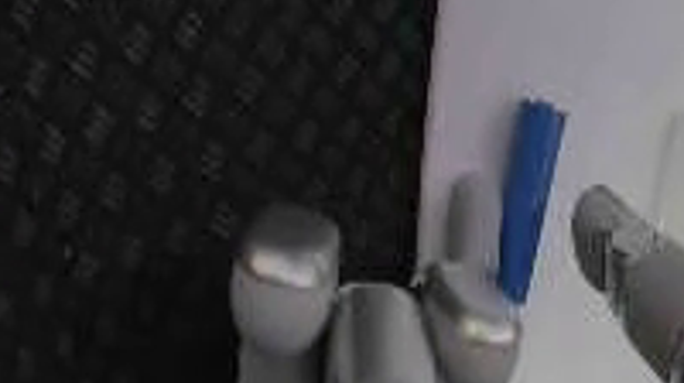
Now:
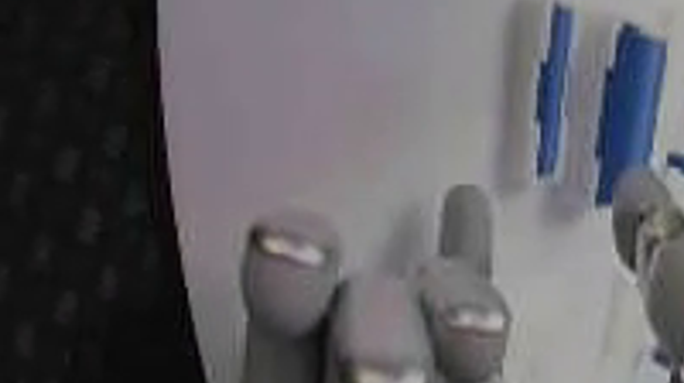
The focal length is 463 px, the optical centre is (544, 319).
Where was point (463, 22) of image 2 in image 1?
[639, 126]
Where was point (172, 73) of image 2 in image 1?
[441, 135]
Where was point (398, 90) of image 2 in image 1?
[589, 174]
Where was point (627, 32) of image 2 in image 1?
out of view
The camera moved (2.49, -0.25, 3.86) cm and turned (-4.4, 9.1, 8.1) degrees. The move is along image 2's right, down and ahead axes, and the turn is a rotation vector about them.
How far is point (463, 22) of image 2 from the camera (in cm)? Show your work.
In image 1: (639, 126)
Lens distortion: too large to triangulate
Depth by eye ≈ 13.0 cm
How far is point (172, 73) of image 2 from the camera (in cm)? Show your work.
In image 1: (441, 135)
Lens distortion: too large to triangulate
Depth by eye ≈ 7.2 cm
